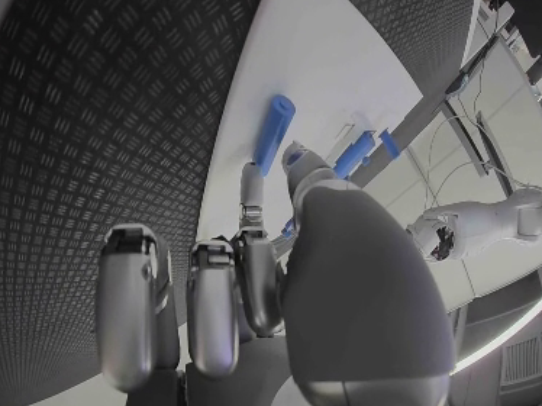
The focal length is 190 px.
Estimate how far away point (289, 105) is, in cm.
10.1
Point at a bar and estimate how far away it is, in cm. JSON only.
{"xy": [273, 134], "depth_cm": 10.9}
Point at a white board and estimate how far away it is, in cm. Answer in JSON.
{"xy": [306, 29], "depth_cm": 7.7}
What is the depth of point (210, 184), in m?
0.13
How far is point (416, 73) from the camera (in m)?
0.20
